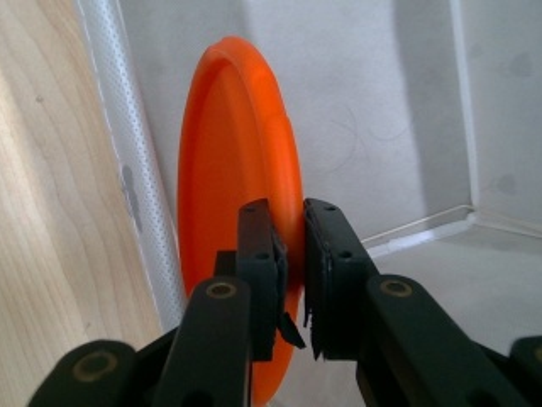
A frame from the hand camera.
1. What's the camera's distance to the surface at column 11, row 370?
1. 0.503 m
2. 0.962 m
3. 0.263 m
3
2. The surface at column 468, row 365 further away than the surface at column 163, row 143?
1. No
2. Yes
1
3. Depth estimate for the surface at column 371, row 346, please.
1. 0.335 m
2. 0.072 m
3. 0.155 m
2
4. does the surface at column 87, row 94 sit closer to the lens than the surface at column 470, row 121 does
1. No
2. Yes
2
5. I want to know how far the surface at column 519, row 224 is from the camera.
1. 0.298 m
2. 0.147 m
3. 0.606 m
1
